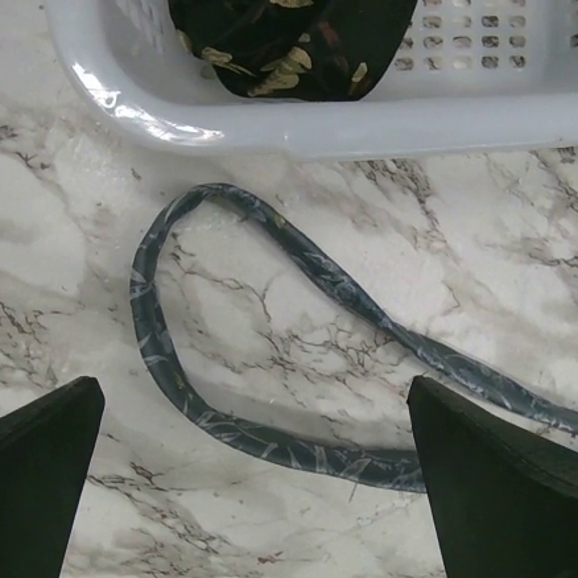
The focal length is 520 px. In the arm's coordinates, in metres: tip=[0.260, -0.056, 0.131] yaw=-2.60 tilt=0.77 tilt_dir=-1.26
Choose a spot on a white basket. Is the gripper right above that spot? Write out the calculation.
White basket: at (487, 73)
Going straight down, the gripper lands at: (216, 330)
Error right in the picture ≈ 0.143 m
Error up in the picture ≈ 0.132 m
Picture right, in the arm's axes = (cos(yaw), sin(yaw)) = (cos(-2.60), sin(-2.60)) = (-0.857, -0.516)
Picture up, in the arm's axes = (-sin(yaw), cos(yaw)) = (0.516, -0.857)
Move = error right × picture right + error up × picture up = 0.143 × (-0.857, -0.516) + 0.132 × (0.516, -0.857) = (-0.054, -0.187) m
Goal = tip + move = (0.260, -0.056) + (-0.054, -0.187) = (0.206, -0.243) m
Length of the move = √((-0.054)² + (-0.187)²) = 0.195 m
Lined up (within 0.02 m)? 0.195 ≥ 0.02, so no
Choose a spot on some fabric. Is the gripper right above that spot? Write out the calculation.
Fabric: at (276, 49)
Going straight down, the gripper lands at: (216, 330)
Error right in the picture ≈ 0.019 m
Error up in the picture ≈ 0.115 m
Picture right, in the arm's axes = (cos(yaw), sin(yaw)) = (cos(-2.60), sin(-2.60)) = (-0.857, -0.516)
Picture up, in the arm's axes = (-sin(yaw), cos(yaw)) = (0.516, -0.857)
Move = error right × picture right + error up × picture up = 0.019 × (-0.857, -0.516) + 0.115 × (0.516, -0.857) = (0.043, -0.108) m
Goal = tip + move = (0.260, -0.056) + (0.043, -0.108) = (0.303, -0.164) m
Length of the move = √(0.043² + (-0.108)²) = 0.116 m
Lined up (within 0.02 m)? 0.116 ≥ 0.02, so no
